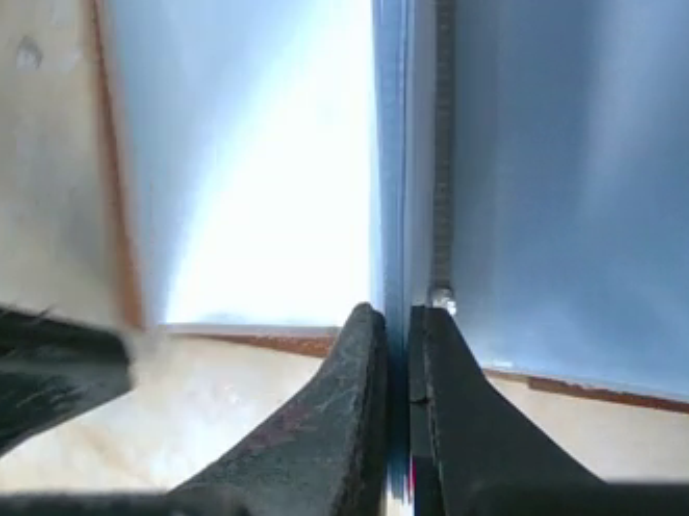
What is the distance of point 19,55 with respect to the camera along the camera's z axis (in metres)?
0.245

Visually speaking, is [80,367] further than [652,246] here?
Yes

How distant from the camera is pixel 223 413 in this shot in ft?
0.785

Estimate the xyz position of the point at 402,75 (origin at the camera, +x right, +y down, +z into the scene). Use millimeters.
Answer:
(9, -29, 141)

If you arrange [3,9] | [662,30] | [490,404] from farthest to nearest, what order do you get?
[3,9], [662,30], [490,404]

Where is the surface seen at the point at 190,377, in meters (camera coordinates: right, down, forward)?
(-0.039, 0.031, 0.242)

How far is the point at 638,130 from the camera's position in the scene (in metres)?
0.152

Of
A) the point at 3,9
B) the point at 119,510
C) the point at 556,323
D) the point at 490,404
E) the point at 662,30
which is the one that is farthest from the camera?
the point at 3,9

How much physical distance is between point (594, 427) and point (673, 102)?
2.92 inches

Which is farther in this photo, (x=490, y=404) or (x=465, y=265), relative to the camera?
(x=465, y=265)

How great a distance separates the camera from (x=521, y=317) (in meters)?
0.170

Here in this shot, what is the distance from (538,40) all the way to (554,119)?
14 millimetres

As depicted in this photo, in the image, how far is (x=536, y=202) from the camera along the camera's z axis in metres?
0.162

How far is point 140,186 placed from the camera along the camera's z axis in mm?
186

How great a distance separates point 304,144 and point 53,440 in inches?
5.99

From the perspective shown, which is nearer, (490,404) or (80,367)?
(490,404)

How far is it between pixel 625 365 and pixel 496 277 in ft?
0.095

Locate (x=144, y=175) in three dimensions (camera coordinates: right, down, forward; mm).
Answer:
(-39, -17, 184)

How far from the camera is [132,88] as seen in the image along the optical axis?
0.178 m

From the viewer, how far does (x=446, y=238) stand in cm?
16.9

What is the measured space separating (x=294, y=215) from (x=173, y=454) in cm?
10.6

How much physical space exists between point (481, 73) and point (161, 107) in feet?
0.204

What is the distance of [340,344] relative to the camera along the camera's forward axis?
4.93 inches
